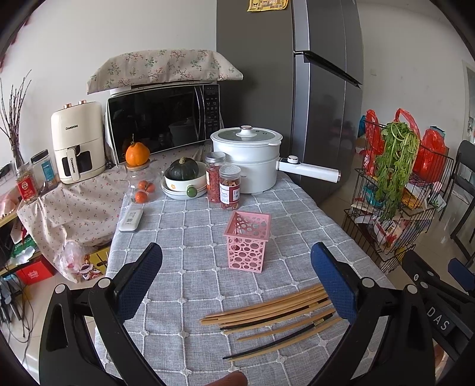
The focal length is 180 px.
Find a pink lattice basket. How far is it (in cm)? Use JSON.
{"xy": [248, 236], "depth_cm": 30.0}
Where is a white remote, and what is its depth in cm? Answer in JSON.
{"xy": [129, 224], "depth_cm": 43.6}
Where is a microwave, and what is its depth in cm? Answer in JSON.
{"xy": [164, 117], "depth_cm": 59.1}
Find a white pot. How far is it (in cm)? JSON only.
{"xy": [249, 148], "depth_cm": 50.0}
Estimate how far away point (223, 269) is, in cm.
35.3
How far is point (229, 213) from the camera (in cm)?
51.6
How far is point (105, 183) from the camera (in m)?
0.573
